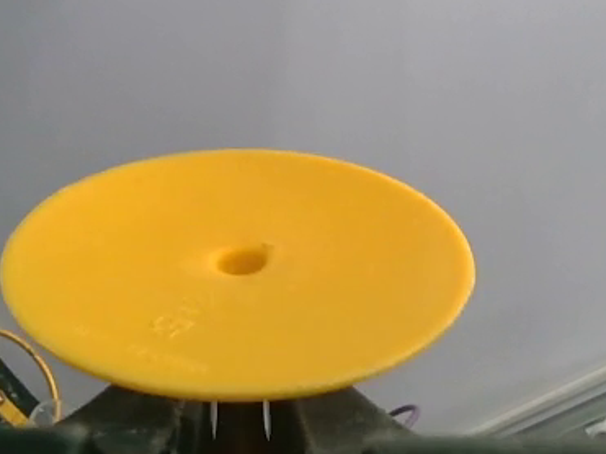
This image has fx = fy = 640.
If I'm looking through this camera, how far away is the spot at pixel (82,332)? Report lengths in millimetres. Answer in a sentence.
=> Its depth is about 89mm.
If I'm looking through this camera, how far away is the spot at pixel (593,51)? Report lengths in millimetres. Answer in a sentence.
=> Its depth is about 744mm.
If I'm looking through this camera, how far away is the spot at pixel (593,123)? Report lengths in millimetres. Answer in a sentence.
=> Its depth is about 775mm.
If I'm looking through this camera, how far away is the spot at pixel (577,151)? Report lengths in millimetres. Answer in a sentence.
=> Its depth is about 787mm.
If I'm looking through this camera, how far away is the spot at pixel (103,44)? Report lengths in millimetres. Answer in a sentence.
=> Its depth is about 740mm.
